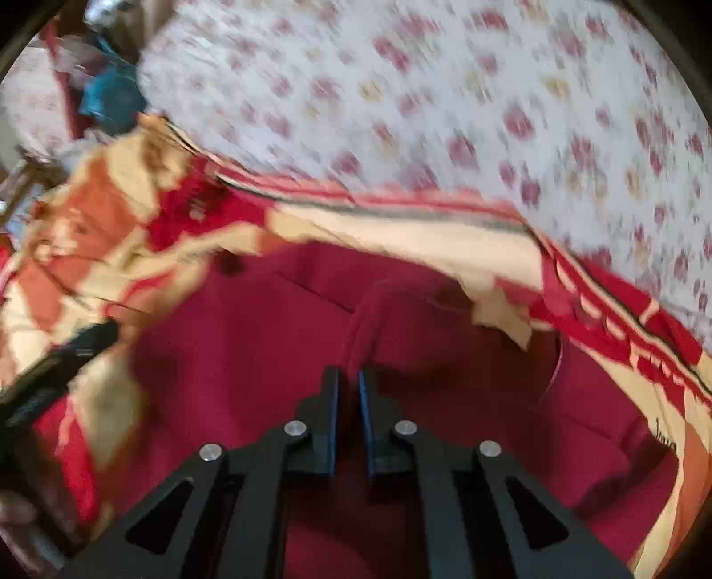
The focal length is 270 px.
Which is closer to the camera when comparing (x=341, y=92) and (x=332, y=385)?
(x=332, y=385)

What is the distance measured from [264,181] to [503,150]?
0.865 feet

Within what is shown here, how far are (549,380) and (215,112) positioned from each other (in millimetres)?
490

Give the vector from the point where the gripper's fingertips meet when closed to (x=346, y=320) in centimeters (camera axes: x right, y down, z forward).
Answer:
(0.1, -2.6, 3.6)

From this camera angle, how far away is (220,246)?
0.261 m

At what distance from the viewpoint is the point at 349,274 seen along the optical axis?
0.196 m

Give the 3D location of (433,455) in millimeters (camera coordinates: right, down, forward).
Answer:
(24, 41, 63)

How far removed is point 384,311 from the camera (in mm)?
163

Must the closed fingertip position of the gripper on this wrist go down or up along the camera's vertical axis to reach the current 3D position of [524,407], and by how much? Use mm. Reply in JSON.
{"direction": "down", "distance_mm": 23}

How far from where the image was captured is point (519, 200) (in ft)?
0.593

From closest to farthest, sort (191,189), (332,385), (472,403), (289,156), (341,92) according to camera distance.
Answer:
(332,385) → (472,403) → (341,92) → (289,156) → (191,189)

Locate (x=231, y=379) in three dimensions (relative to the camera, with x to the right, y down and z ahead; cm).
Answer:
(-6.5, 4.3, 14.4)

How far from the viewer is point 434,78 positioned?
0.166 m

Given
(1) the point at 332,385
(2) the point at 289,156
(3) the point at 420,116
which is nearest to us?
(1) the point at 332,385

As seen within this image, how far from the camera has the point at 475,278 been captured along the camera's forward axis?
201mm

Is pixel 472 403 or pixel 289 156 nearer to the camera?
pixel 472 403

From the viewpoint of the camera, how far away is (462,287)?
0.198 m

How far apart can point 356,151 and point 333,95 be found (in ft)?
0.231

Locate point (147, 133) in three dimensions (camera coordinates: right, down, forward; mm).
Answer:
(-362, -314, 327)

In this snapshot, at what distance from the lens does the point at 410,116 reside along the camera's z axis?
0.640 feet

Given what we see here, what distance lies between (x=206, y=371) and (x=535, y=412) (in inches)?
7.83

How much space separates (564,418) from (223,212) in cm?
39.7

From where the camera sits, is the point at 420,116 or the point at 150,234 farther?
the point at 150,234

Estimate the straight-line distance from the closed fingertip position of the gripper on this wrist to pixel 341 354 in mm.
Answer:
21

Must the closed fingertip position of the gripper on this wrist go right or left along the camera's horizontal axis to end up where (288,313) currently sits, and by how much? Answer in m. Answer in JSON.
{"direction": "left", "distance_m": 0.038}

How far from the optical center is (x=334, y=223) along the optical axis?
0.832ft

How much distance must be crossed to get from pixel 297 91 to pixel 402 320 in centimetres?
27.6
